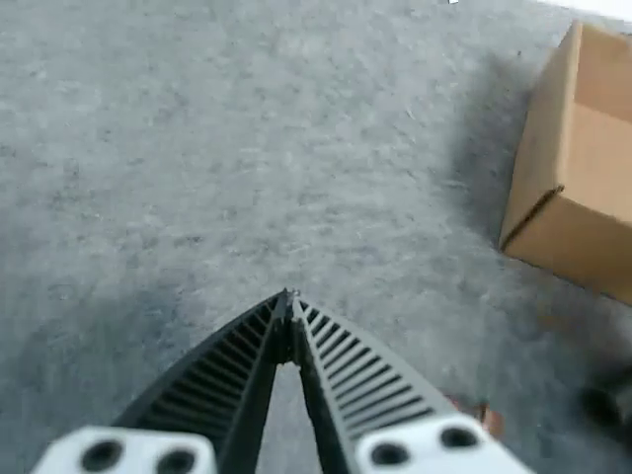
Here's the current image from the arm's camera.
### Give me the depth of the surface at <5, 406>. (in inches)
6.4 in

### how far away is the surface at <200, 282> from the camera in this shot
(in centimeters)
20.1 cm

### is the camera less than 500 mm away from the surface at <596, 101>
yes

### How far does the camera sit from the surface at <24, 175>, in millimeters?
223 mm

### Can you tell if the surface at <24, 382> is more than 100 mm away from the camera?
yes

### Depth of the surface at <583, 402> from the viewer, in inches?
7.5 in

